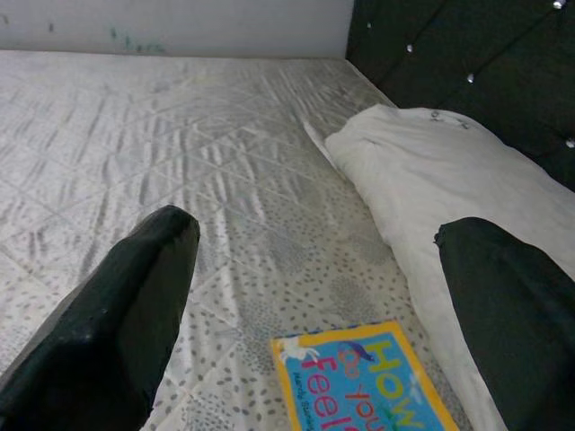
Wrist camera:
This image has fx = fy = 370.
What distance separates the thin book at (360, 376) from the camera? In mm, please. about 449 millimeters
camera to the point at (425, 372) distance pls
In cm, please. about 46.4 centimeters
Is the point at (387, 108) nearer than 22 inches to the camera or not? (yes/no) no
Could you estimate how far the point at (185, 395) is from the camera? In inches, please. about 16.4 inches
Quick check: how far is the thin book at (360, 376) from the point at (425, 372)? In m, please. about 0.086 meters
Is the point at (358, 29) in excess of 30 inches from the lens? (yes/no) yes
